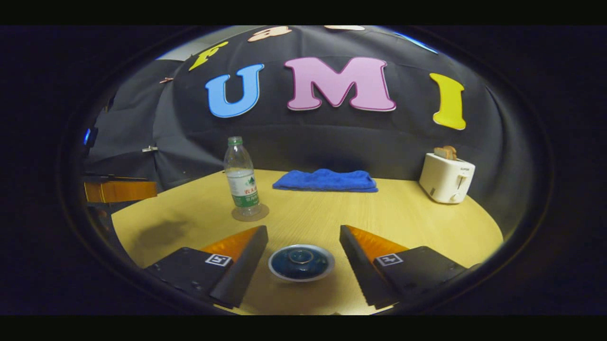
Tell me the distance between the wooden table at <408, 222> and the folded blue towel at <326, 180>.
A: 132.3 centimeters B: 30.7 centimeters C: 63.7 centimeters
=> B
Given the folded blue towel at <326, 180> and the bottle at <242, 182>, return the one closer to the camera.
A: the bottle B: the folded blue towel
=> A
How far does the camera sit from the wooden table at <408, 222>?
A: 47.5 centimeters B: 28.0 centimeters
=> B
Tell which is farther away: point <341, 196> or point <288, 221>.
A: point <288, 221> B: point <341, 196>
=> B
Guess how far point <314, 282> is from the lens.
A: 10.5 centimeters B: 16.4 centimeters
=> B
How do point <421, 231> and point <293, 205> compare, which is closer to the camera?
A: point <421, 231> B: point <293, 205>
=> A
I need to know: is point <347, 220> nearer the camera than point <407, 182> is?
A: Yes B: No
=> A
